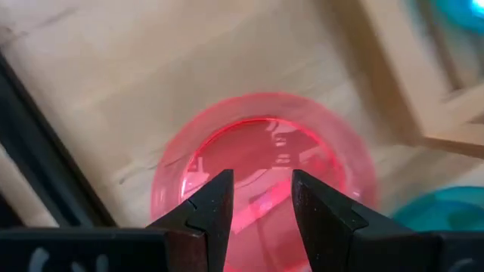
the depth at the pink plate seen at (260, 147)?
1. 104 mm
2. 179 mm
2.
